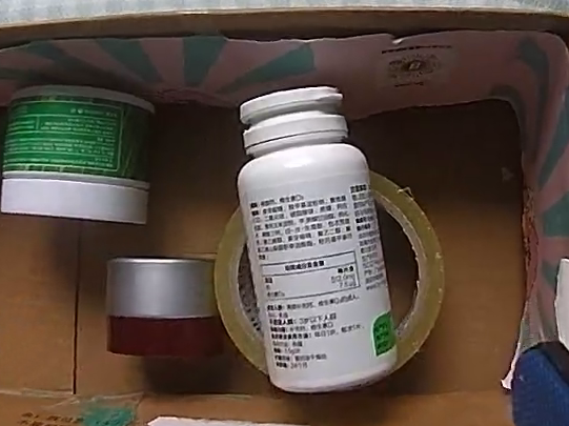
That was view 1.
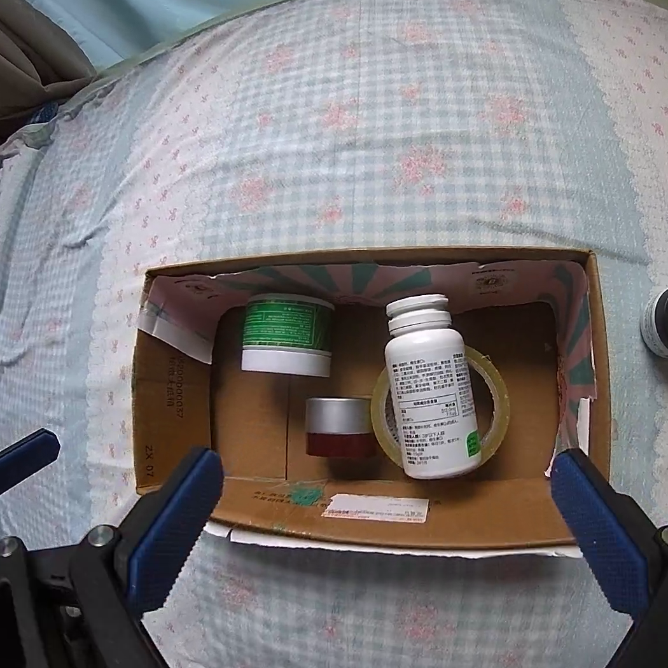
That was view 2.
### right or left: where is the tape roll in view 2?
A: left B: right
B

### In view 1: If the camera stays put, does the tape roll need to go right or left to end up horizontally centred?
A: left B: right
A

